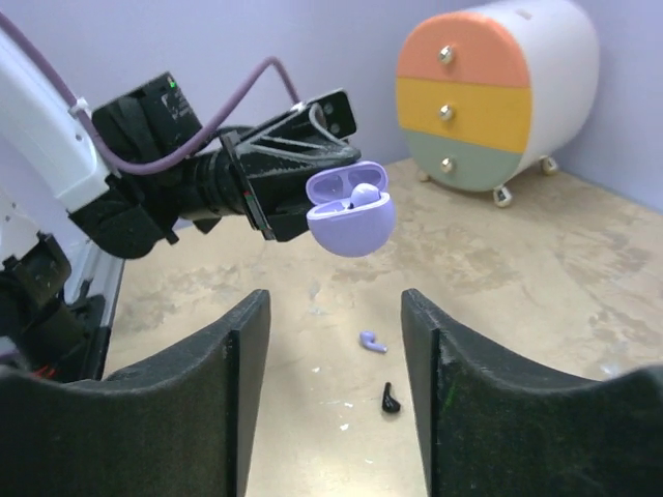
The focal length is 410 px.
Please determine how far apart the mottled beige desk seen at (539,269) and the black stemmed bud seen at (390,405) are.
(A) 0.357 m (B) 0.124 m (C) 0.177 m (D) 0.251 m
(D) 0.251 m
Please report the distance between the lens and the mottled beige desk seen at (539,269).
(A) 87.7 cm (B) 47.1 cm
(B) 47.1 cm
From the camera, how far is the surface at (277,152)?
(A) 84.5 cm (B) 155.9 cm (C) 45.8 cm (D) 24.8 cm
(D) 24.8 cm
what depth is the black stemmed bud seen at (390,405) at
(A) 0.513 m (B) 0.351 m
(B) 0.351 m
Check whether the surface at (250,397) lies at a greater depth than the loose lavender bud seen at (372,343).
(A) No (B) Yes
(A) No
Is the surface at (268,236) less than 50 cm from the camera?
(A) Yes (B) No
(A) Yes
